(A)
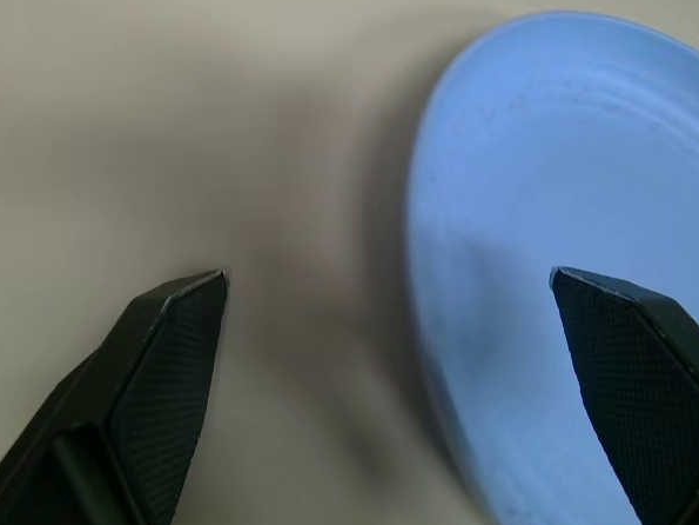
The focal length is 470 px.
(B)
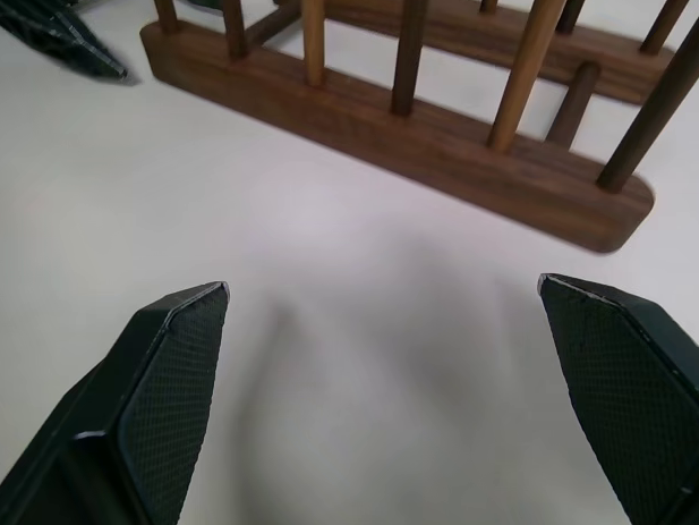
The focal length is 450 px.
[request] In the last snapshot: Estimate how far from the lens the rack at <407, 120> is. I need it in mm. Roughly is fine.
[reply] 168 mm.
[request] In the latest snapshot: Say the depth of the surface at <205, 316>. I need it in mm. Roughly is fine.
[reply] 89 mm.
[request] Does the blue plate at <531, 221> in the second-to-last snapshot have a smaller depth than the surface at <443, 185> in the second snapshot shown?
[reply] Yes.
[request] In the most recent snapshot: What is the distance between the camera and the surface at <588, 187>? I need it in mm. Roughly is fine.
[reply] 149 mm.
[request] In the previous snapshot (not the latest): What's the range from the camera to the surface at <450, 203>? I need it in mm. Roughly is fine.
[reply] 125 mm.
